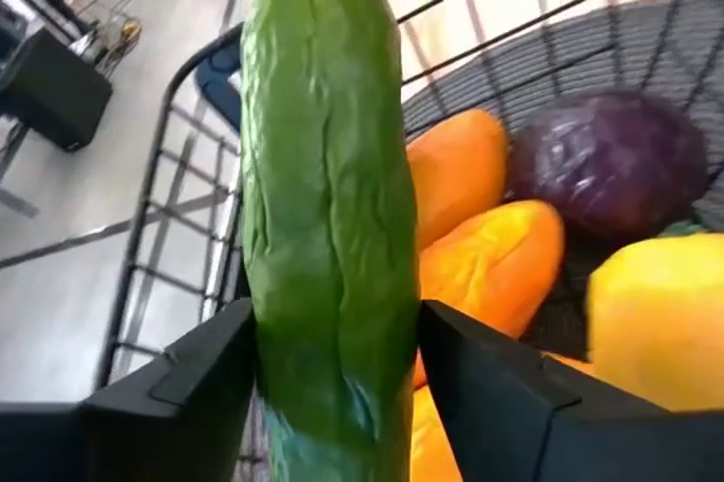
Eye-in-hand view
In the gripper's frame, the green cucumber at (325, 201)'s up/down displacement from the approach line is 35 mm up.
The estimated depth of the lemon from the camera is 95 mm.
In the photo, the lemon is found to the right of the gripper.
